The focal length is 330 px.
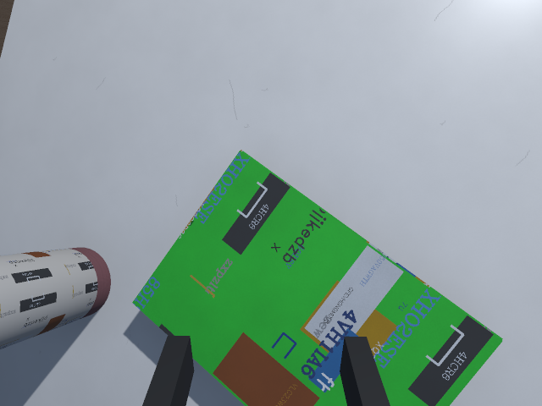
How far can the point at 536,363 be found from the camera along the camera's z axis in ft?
0.675

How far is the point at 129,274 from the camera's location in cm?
26.4

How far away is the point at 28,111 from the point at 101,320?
0.194m

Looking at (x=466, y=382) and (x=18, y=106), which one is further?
(x=18, y=106)

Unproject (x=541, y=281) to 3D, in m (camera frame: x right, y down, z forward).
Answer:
(0.170, 0.049, 0.207)

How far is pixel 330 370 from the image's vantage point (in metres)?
0.203

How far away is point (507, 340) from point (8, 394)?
0.386 metres

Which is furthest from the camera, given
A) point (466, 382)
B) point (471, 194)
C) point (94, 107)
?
point (94, 107)

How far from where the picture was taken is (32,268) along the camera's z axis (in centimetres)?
20.8

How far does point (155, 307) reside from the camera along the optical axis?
0.748 ft

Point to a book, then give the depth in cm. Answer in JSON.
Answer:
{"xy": [300, 301], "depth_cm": 20.9}

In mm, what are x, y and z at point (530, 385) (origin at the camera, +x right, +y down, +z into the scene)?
(161, 113, 206)

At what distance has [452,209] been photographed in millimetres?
220

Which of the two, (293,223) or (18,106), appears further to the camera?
(18,106)

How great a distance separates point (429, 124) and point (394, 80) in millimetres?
40

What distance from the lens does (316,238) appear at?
209mm

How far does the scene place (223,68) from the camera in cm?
25.8

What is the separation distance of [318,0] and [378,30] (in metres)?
0.051
